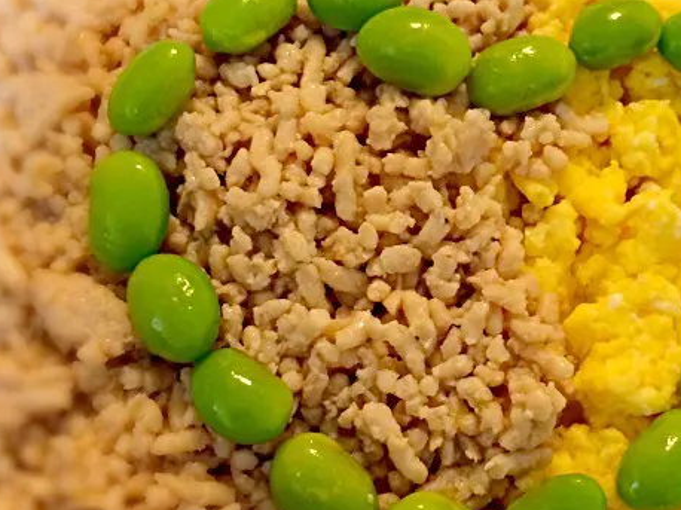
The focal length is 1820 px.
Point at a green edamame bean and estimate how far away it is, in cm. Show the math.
Pixel: (127, 210)
Edges: (122, 271), (131, 152)
Size in pixels = √((131 − 122)² + (271 − 152)²) = 119 px
True size ≈ 1.3 cm
Distance from the camera = focal length × true size / size in pixels = 1820 × 1.3 / 119 = 19.9 cm
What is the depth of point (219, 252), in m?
0.200
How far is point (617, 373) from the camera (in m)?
0.200
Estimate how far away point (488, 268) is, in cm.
20.1
